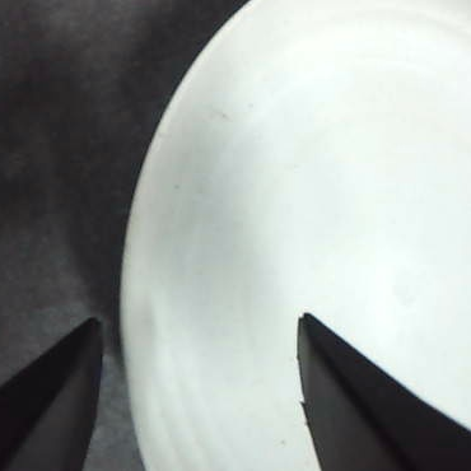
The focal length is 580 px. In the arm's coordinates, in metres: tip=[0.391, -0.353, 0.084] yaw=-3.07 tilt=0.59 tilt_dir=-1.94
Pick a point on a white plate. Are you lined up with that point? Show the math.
White plate: at (385, 218)
Going straight down, the gripper lands at: (168, 324)
Error right in the image ≈ 0.077 m
Error up in the image ≈ 0.033 m
Image right, in the arm's axes = (cos(yaw), sin(yaw)) = (cos(-3.07), sin(-3.07)) = (-0.997, -0.072)
Image up, in the arm's axes = (-sin(yaw), cos(yaw)) = (0.072, -0.997)
Move = error right × image right + error up × image up = 0.077 × (-0.997, -0.072) + 0.033 × (0.072, -0.997) = (-0.074, -0.038) m
Target = tip + move = (0.391, -0.353) + (-0.074, -0.038) = (0.317, -0.391) m
Distance to move = √((-0.074)² + (-0.038)²) = 0.083 m
Lined up (within 0.02 m)? 0.083 ≥ 0.02, so no
